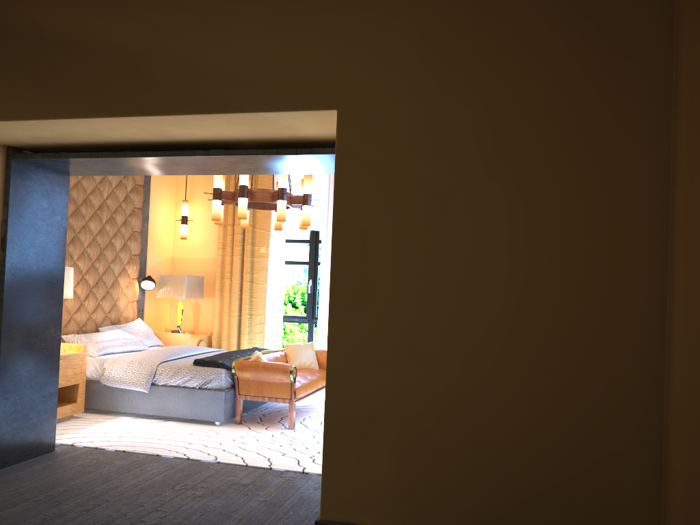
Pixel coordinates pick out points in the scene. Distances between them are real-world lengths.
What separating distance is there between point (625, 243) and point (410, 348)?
1.06 m

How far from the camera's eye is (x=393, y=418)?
2.87 metres

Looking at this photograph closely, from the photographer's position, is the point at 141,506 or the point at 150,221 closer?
the point at 141,506

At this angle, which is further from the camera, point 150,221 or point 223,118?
point 150,221

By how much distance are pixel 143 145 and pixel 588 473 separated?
10.5 ft

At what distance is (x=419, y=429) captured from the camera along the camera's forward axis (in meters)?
2.84

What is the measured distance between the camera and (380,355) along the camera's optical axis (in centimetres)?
290

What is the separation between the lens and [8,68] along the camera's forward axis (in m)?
3.48

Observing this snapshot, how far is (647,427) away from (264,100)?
236 cm

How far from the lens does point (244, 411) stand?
6.03 m

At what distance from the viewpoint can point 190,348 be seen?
6.71m

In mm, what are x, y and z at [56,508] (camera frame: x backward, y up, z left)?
(-3465, -1332, 1679)

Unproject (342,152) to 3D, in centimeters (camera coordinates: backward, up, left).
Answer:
(-298, 61, 4)

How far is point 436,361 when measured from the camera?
2832mm

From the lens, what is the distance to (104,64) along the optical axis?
10.9 ft

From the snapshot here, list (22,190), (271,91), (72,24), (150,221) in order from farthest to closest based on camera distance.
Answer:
(150,221), (22,190), (72,24), (271,91)

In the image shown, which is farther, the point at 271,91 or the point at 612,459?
the point at 271,91

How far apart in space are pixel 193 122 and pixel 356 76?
97 cm

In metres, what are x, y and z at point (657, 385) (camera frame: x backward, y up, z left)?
(-2.60, -0.47, -1.32)

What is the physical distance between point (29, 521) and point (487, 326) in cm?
264

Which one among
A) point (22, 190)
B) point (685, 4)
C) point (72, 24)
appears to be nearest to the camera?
point (685, 4)

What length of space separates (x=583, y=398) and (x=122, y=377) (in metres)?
4.48

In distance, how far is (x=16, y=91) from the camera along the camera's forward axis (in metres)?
3.46
